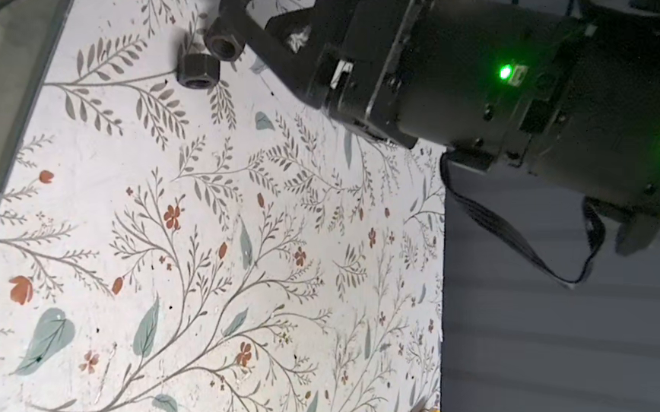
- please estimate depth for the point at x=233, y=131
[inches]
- 12.7 in
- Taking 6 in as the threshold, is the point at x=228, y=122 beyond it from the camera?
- Yes
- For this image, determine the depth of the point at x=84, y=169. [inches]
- 8.7 in
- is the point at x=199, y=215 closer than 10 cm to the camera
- No
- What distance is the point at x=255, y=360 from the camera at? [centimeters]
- 33.9 cm
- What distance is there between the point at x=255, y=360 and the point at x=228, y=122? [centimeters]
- 14.8 cm
